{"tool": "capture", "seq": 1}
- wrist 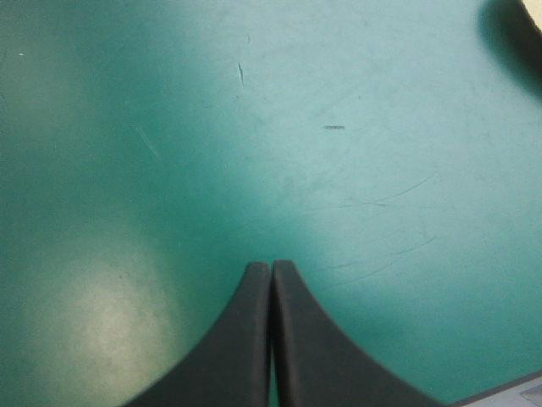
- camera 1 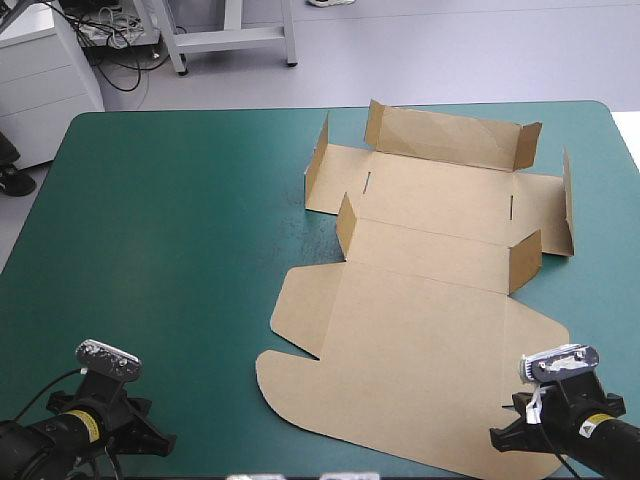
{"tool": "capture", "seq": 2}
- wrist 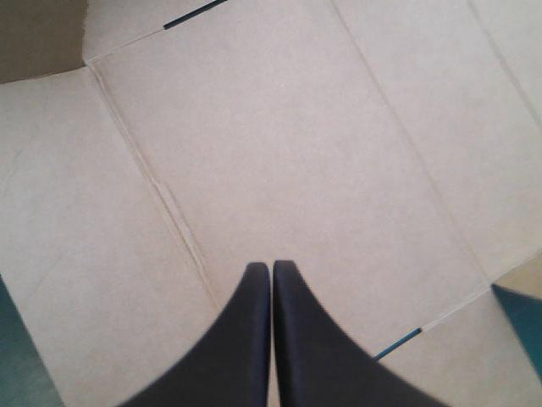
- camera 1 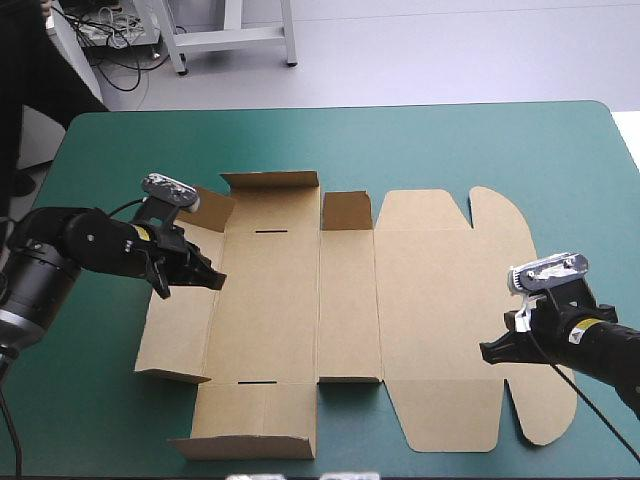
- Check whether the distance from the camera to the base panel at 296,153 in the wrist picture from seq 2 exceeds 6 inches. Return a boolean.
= True
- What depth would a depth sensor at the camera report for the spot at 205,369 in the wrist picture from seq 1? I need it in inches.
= 2.7
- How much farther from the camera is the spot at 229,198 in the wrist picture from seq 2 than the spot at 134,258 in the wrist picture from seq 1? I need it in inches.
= 4.2
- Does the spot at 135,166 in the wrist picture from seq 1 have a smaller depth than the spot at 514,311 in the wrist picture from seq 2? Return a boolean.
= True
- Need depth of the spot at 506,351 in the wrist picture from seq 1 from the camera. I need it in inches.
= 7.0
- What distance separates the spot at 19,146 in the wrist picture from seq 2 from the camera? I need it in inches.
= 11.2
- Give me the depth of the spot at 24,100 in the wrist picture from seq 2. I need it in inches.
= 11.4
